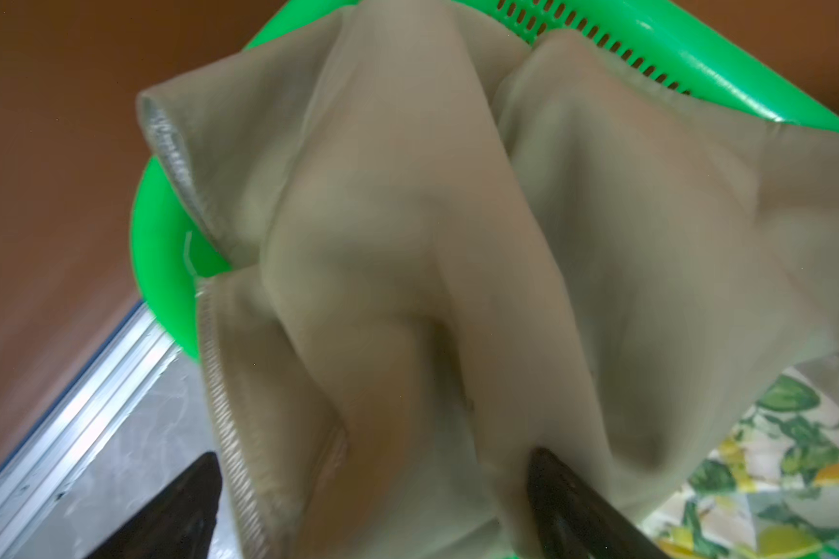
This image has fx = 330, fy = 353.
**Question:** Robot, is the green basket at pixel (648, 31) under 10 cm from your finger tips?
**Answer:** no

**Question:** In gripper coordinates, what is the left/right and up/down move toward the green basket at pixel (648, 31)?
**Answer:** right 13.9 cm, up 12.2 cm

